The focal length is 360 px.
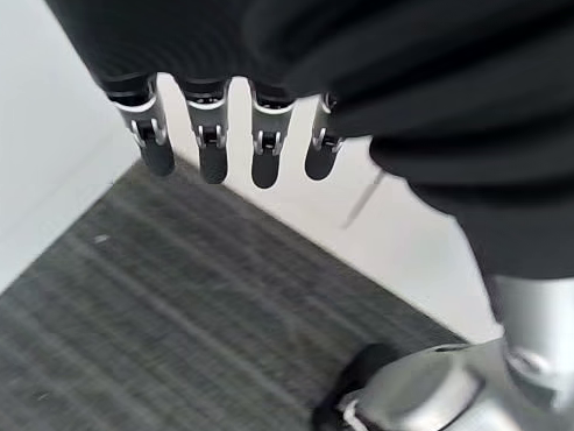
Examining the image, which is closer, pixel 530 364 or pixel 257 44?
pixel 257 44

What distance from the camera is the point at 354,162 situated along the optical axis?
497mm

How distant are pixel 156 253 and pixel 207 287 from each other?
4.67 inches

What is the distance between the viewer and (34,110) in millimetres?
506

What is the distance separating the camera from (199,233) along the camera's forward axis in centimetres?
69.8

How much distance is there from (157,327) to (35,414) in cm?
22.7

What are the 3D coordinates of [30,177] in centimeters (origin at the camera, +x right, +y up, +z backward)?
(-39.3, 5.7, -55.4)

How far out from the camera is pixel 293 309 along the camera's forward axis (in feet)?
2.128

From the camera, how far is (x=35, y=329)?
23.19 inches

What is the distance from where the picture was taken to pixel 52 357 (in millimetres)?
572

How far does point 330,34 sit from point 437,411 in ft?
0.809

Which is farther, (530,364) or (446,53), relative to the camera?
(530,364)

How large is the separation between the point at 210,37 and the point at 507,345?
0.497ft

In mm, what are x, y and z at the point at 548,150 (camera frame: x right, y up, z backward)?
(50, 12, -75)

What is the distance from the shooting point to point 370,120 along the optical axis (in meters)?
0.081

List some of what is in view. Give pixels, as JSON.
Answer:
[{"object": "dark striped floor", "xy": [157, 357]}]

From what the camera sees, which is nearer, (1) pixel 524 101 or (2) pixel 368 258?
(1) pixel 524 101

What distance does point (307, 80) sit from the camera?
0.257 feet
